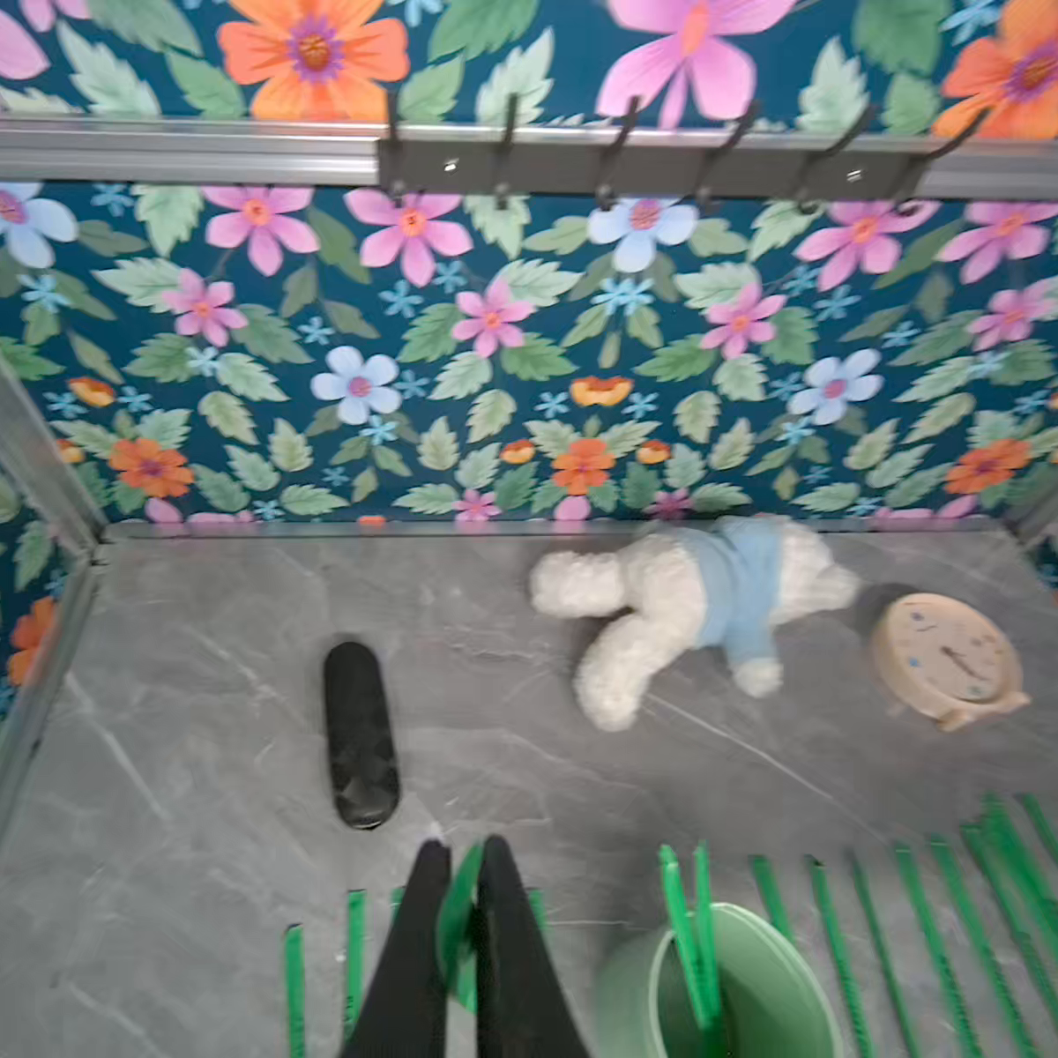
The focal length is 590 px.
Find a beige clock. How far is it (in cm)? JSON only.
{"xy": [944, 655], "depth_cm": 60.9}
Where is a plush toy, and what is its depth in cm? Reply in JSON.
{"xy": [704, 585], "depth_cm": 56.0}
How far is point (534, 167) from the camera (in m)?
0.425
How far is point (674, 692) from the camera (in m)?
0.605
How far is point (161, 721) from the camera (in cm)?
56.9
